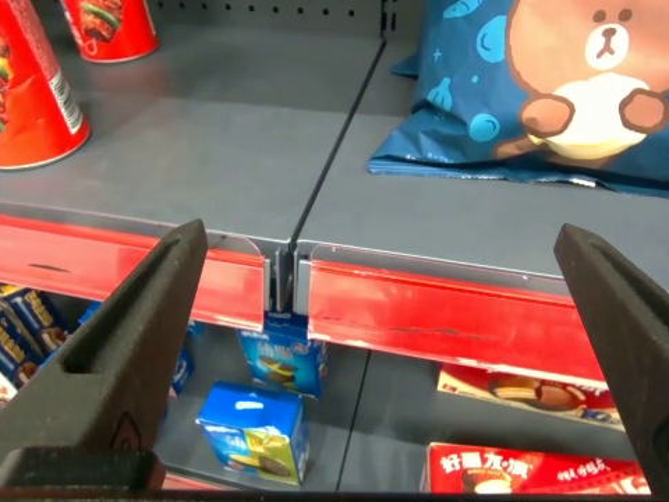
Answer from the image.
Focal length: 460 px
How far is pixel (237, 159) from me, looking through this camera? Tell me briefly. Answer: Looking through the camera, pixel (237, 159) is about 27.0 cm away.
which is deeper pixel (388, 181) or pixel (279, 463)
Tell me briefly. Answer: When pixel (388, 181) and pixel (279, 463) are compared by camera distance, the farther is pixel (279, 463).
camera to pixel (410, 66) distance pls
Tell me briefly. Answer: Pixel (410, 66) is at a depth of 32.8 cm.
